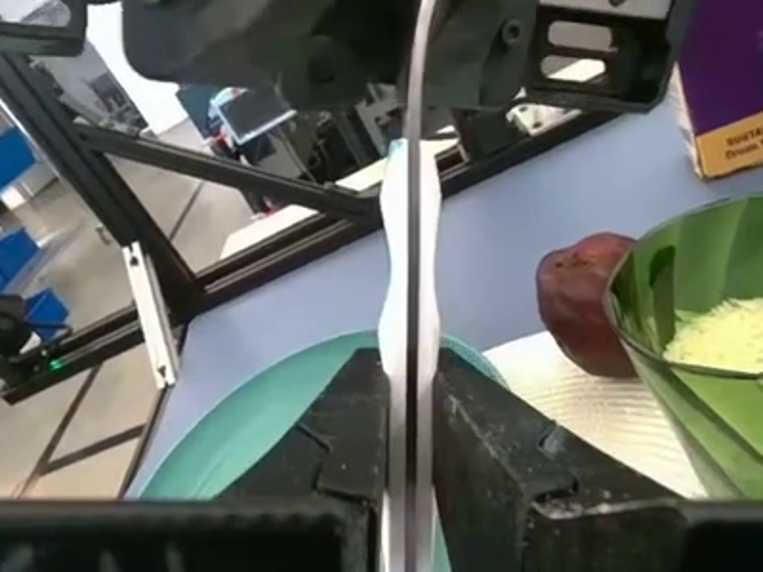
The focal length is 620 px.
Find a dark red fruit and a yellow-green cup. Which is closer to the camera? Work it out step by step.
Dark red fruit: at (582, 304), depth ≈ 29.5 cm
Yellow-green cup: at (758, 304), depth ≈ 22.8 cm
Depths: 22.8 < 29.5
Closer: yellow-green cup
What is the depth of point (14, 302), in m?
0.715
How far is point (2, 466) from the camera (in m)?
2.760
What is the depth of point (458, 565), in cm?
8.1
